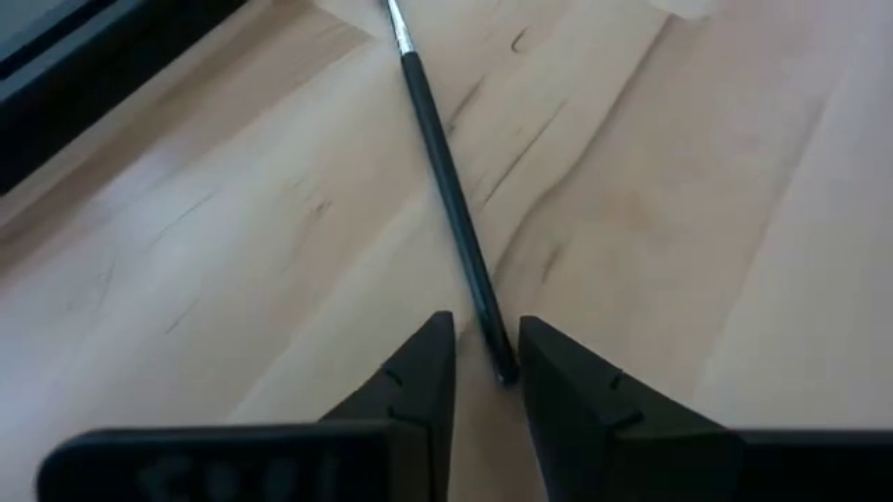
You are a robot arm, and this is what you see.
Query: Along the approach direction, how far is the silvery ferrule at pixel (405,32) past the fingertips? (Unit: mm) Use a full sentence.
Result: Projected onto the approach axis, the distance from the fingertips to the silvery ferrule at pixel (405,32) comes to 73 millimetres.
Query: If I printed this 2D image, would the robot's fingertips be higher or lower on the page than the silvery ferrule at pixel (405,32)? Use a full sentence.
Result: In the 2D image, the robot's fingertips appear lower than the silvery ferrule at pixel (405,32).
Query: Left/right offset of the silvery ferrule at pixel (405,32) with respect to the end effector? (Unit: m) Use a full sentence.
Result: The side offset from the fingertips to the silvery ferrule at pixel (405,32) works out to 0.026 metres left.
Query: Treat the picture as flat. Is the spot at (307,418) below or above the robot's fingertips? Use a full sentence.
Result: In the picture, the spot at (307,418) is below the robot's fingertips.
